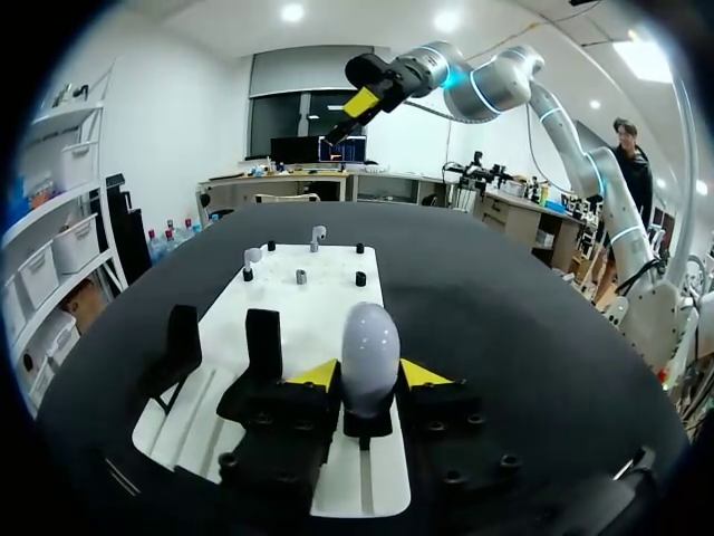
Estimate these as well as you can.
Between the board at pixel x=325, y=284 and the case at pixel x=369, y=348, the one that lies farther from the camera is the board.
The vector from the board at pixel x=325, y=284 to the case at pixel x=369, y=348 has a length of 0.15 meters.
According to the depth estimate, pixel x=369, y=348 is 0.09 meters from the camera.
